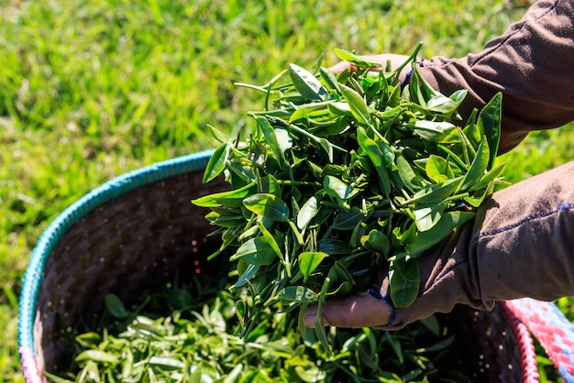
Along the viewing direction, how far away is the green tea leaf seen at (491, 124)?
Roughly 77.8 centimetres.
Find the depth of the bunch of fresh tea leaves seen at (345, 183).
Roughly 75.7 centimetres.
What distance separates pixel (397, 255) from the camera?
Roughly 74.8 centimetres.
